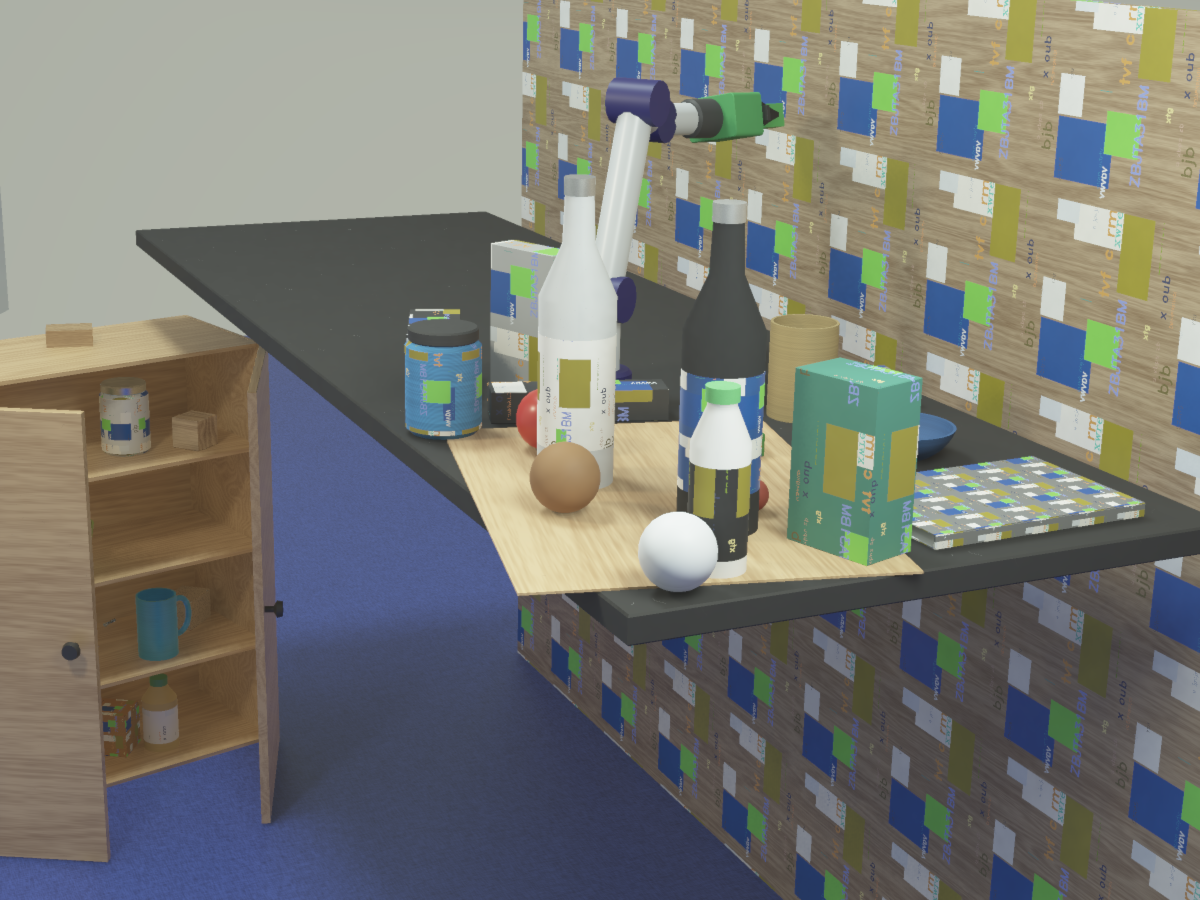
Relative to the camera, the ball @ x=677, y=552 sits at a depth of one hundred fifty-four centimetres.
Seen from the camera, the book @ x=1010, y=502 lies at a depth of one hundred seventy-eight centimetres.
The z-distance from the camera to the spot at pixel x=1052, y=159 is two hundred nine centimetres.
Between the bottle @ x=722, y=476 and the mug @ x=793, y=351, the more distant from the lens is the mug.
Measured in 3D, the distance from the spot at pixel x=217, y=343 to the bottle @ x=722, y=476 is one hundred seventy-one centimetres.
